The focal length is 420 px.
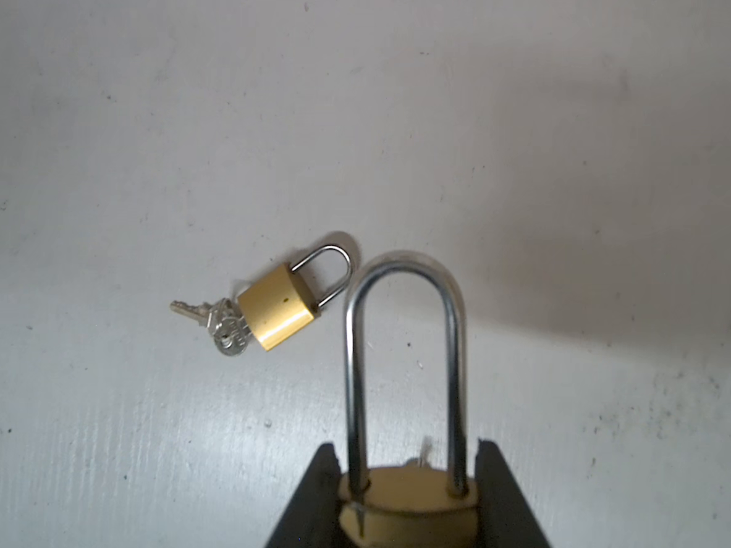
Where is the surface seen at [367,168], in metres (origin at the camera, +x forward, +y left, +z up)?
(0.165, -0.002, 0.040)

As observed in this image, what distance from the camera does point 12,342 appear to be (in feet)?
0.70

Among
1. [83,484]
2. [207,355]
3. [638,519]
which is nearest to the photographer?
[638,519]

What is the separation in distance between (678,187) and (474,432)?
114mm

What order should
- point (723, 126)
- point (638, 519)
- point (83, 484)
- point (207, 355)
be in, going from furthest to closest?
point (83, 484), point (207, 355), point (638, 519), point (723, 126)

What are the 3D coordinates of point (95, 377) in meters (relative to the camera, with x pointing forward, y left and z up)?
(0.204, 0.118, -0.042)

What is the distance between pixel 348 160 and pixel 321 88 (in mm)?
30

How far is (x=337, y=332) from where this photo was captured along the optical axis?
0.571ft

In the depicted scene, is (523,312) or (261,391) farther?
(261,391)

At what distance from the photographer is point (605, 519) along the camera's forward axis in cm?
15.4

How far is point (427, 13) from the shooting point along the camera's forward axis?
153 mm

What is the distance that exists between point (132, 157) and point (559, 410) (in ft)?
0.67

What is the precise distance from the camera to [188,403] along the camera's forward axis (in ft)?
0.64

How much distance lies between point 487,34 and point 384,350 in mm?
123

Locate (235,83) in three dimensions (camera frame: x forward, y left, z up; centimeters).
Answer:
(17.5, 5.4, 7.6)

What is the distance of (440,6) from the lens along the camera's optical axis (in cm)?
15.2

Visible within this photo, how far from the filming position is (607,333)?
0.15m

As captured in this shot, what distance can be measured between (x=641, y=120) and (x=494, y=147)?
5.3 cm

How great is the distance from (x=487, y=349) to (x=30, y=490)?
21.6cm

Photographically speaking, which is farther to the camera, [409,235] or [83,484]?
[83,484]

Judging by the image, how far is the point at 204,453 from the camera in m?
0.19

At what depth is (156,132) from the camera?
0.19 metres

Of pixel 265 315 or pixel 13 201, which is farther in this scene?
pixel 13 201
